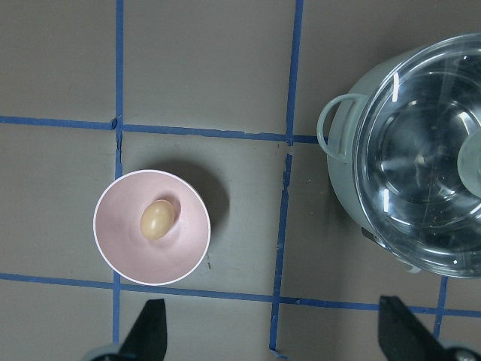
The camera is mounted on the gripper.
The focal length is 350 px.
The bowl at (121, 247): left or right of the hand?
That's left.
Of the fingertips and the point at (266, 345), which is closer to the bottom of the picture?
The point at (266, 345) is nearer the bottom of the picture than the fingertips.
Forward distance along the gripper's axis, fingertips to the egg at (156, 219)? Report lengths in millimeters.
313 mm ahead.
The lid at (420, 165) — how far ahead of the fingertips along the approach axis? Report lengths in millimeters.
295 mm in the pointing direction.
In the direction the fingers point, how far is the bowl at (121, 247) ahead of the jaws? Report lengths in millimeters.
Roughly 305 mm ahead of the tips.
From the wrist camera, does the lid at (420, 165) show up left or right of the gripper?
From what I can see, right.
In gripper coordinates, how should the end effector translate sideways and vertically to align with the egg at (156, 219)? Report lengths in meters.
It's 0.132 m left and 0.030 m down.
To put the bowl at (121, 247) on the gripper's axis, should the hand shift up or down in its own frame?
Move the gripper down.
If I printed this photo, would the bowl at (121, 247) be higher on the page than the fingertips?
Yes.
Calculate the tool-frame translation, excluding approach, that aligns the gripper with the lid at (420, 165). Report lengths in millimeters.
Go 213 mm right and 45 mm up.
